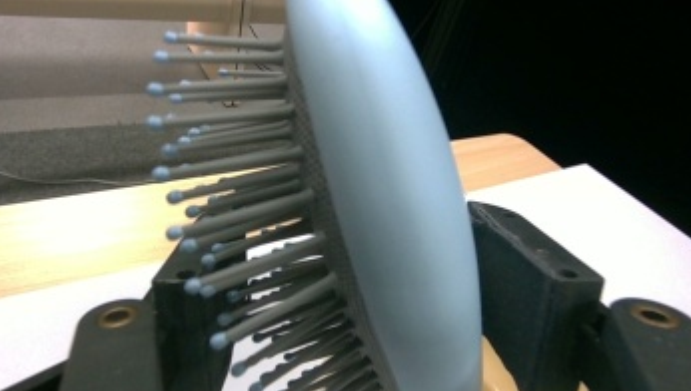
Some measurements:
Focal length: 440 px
**Quick one: the surface at [616, 252] or the surface at [90, 332], which is farther out from the camera? Use a full sentence.**
Checking the surface at [90, 332] against the surface at [616, 252], the farther from the camera turns out to be the surface at [616, 252].

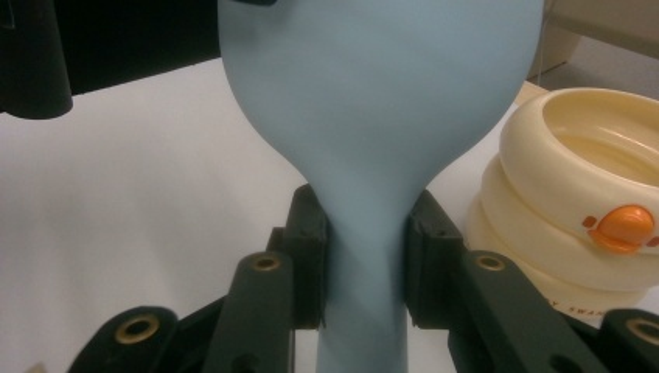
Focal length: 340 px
**Quick one: the surface at [364, 143] or the orange knob seen at [620, 227], which is farther out from the camera? Use a full sentence.**
Checking the orange knob seen at [620, 227] against the surface at [364, 143], the farther from the camera turns out to be the orange knob seen at [620, 227].

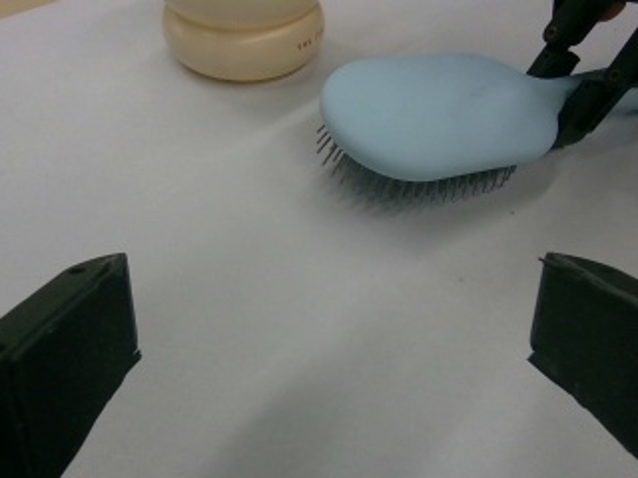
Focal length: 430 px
**Quick one: the surface at [224, 36] or the surface at [515, 38], which is farther out from the camera? Use a full sentence.**
Checking the surface at [515, 38] against the surface at [224, 36], the farther from the camera turns out to be the surface at [515, 38].

